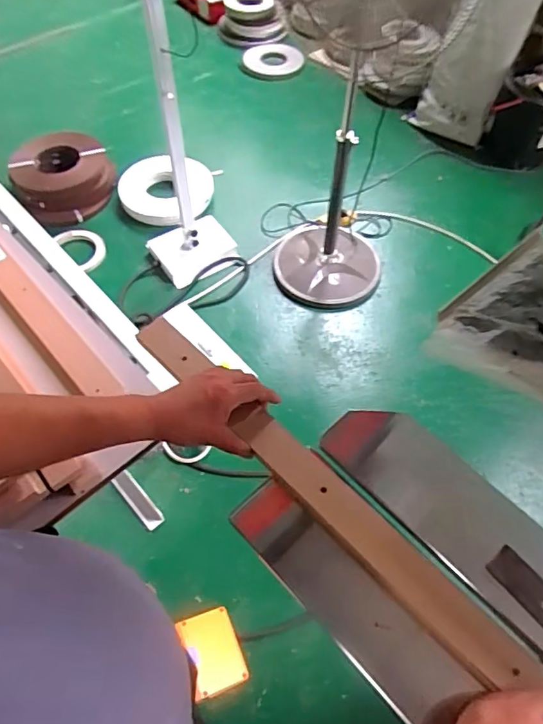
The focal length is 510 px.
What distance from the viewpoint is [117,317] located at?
1.042 meters

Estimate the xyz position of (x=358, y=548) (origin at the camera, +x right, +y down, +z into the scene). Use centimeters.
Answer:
(9.6, 20.7, 56.1)

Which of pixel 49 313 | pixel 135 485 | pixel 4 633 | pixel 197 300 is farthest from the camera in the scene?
pixel 197 300

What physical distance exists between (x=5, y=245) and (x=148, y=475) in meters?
0.785

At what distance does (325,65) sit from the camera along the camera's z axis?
2419 millimetres

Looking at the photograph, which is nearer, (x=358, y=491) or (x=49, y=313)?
(x=358, y=491)

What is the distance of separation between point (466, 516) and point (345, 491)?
0.139 meters

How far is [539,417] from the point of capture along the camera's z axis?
1628mm

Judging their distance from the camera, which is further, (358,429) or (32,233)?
(32,233)

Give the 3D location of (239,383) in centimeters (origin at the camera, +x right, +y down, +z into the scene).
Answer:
(-3.9, 2.7, 61.0)

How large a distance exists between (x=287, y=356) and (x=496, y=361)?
4.275 ft

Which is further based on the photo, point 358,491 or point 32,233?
point 32,233

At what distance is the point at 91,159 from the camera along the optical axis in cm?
203.1

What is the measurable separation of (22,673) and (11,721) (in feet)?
0.106

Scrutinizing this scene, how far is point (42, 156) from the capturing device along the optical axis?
6.739 ft

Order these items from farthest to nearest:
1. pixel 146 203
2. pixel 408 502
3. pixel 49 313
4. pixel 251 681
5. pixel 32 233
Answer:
pixel 146 203 > pixel 251 681 > pixel 32 233 > pixel 49 313 > pixel 408 502

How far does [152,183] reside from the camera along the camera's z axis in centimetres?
209.0

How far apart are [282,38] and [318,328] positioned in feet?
5.244

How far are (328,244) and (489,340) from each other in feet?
4.780

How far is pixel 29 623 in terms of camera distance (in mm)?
315

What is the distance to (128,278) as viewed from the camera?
1982 millimetres

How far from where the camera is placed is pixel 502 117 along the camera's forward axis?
87.63 inches

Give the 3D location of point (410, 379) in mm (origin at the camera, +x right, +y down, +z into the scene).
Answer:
(481, 61, 1761)
